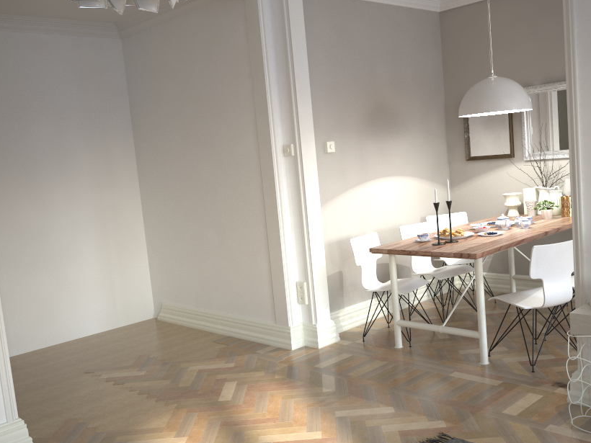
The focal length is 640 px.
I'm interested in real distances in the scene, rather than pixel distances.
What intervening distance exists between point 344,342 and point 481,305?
1208mm

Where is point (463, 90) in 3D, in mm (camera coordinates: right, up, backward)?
(1582, 1232, -6014)

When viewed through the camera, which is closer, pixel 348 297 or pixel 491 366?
pixel 491 366

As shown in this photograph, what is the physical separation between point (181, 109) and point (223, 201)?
0.91 m

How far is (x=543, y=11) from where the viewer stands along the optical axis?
5378mm

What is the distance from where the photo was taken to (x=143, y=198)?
20.1 ft

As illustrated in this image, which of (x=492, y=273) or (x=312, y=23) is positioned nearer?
(x=312, y=23)

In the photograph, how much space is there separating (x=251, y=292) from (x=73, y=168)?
79.1 inches

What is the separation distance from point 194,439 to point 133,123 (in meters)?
3.54

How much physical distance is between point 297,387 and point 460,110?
2.35 meters

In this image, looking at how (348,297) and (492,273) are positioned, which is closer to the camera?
(348,297)

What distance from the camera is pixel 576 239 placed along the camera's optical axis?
3283mm

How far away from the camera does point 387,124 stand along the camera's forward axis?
5.58m

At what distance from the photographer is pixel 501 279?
596 centimetres

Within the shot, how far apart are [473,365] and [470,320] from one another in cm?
109

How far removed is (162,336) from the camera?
18.2 feet

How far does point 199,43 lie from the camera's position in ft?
16.9

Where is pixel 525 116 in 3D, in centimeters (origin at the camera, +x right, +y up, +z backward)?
(201, 92, -558)

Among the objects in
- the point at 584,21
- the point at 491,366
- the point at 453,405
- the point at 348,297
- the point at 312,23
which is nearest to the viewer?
the point at 584,21

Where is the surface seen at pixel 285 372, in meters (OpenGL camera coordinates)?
(-0.07, -1.02, -4.30)

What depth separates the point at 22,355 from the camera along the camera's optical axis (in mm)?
5349

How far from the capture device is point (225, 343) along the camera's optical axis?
16.8 ft

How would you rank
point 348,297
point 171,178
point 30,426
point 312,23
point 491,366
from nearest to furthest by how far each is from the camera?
point 30,426 → point 491,366 → point 312,23 → point 348,297 → point 171,178
